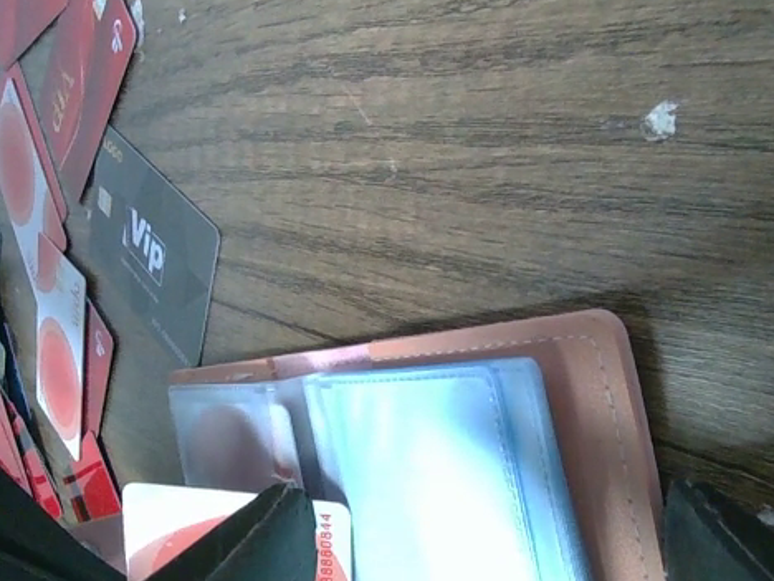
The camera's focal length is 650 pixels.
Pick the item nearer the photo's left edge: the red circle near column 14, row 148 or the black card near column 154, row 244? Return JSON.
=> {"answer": "the red circle"}
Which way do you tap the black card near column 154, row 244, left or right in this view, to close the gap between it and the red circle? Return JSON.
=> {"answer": "left"}
